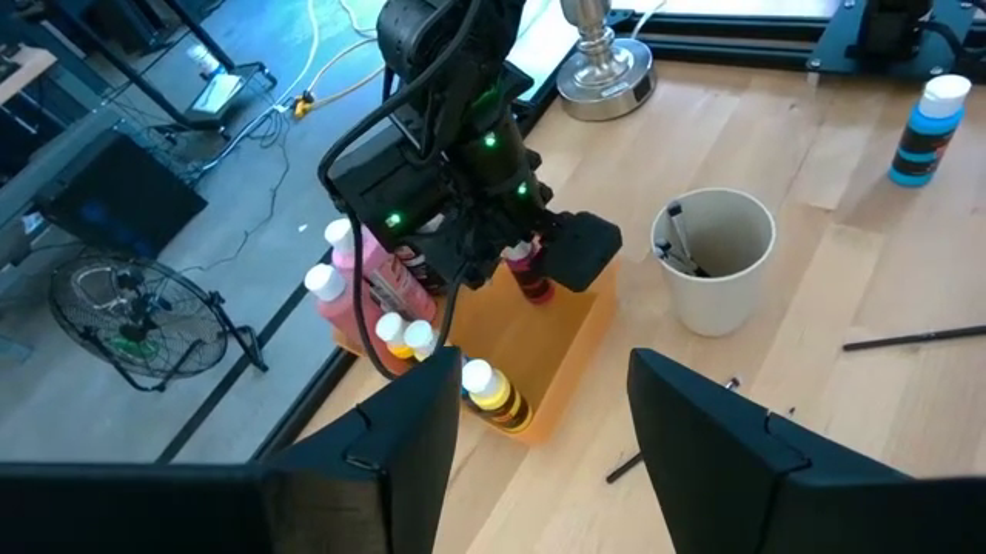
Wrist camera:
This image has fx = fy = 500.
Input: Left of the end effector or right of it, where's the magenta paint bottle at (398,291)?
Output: Left.
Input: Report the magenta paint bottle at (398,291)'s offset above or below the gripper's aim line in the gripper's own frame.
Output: 0.129m down.
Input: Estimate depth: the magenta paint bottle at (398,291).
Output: 0.514m.
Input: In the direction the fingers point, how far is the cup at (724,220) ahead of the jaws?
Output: 0.295m.
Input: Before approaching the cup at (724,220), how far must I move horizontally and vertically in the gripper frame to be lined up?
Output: 0.171m right; 0.034m down.
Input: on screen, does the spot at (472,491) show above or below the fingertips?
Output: Below.
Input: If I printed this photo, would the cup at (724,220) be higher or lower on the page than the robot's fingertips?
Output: Higher.
